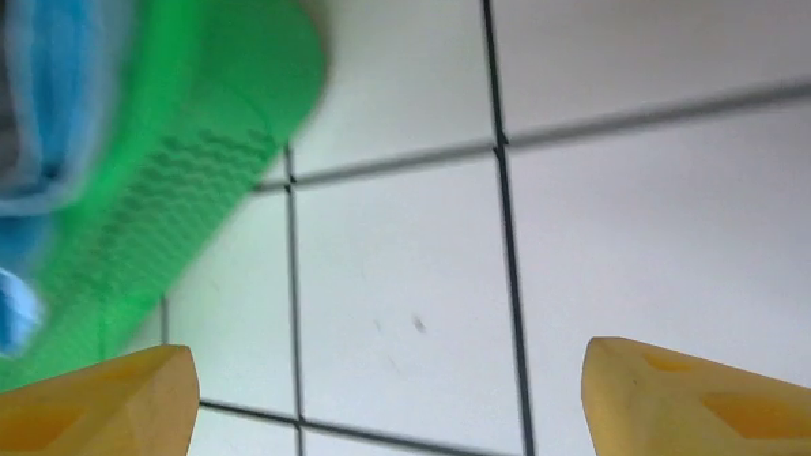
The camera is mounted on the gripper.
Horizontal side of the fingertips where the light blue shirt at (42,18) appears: left
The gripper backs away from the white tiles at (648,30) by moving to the left.
